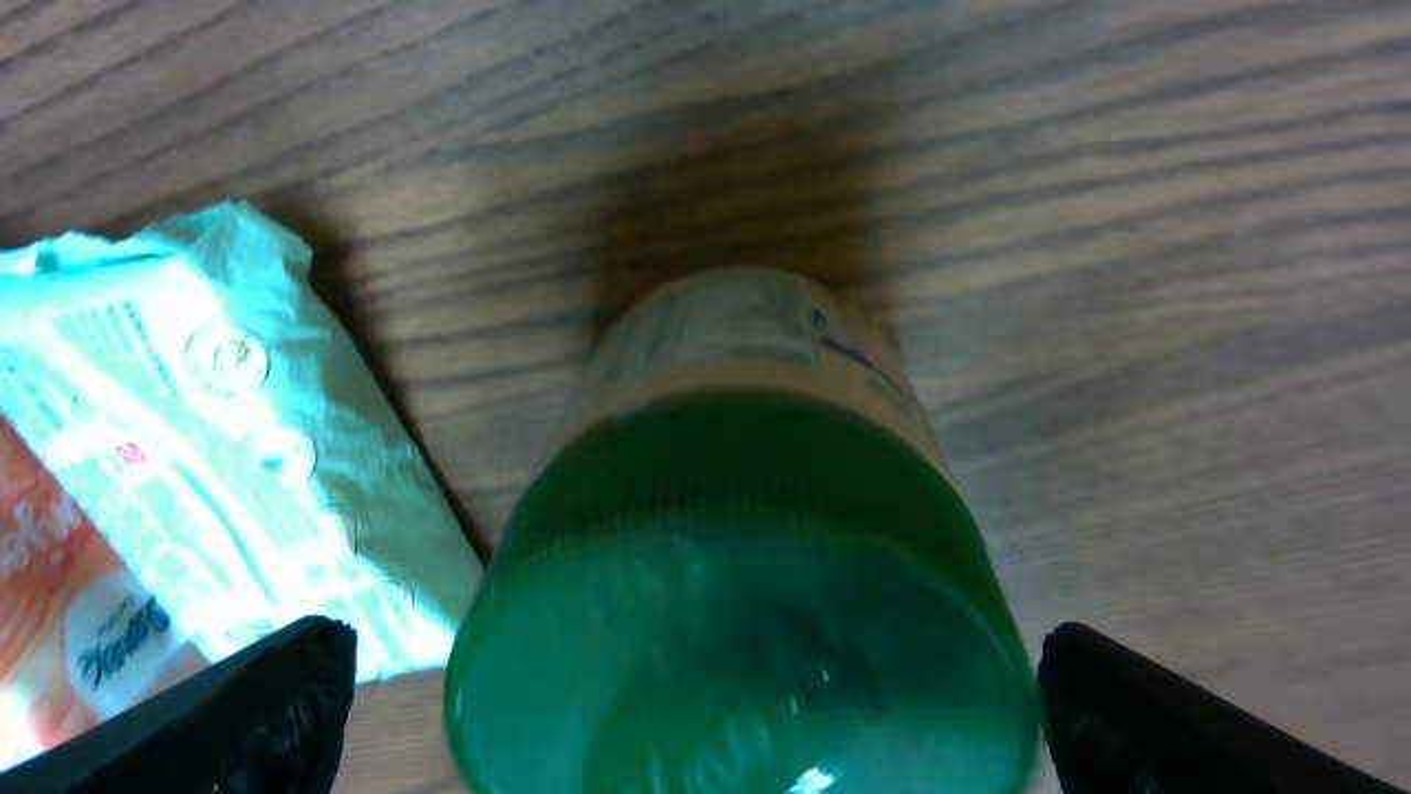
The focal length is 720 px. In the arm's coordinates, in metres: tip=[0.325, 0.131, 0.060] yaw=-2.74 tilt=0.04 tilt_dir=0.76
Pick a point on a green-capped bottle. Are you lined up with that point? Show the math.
Green-capped bottle: pixel (739, 596)
Going straight down, the gripper lands at: (713, 423)
Error right in the picture ≈ 0.005 m
Error up in the picture ≈ 0.024 m, after correcting for the viewing angle (in raw pixels, the point is below the landing spot)
Picture right, in the arm's axes = (cos(yaw), sin(yaw)) = (cos(-2.74), sin(-2.74)) = (-0.920, -0.391)
Picture up, in the arm's axes = (-sin(yaw), cos(yaw)) = (0.391, -0.920)
Move = error right × picture right + error up × picture up = 0.005 × (-0.920, -0.391) + 0.024 × (0.391, -0.920) = (0.005, -0.024) m
Target = tip + move = (0.325, 0.131) + (0.005, -0.024) = (0.330, 0.107) m
Distance to move = √(0.005² + (-0.024)²) = 0.025 m
Lined up (within 0.02 m)? 0.025 ≥ 0.02, so no
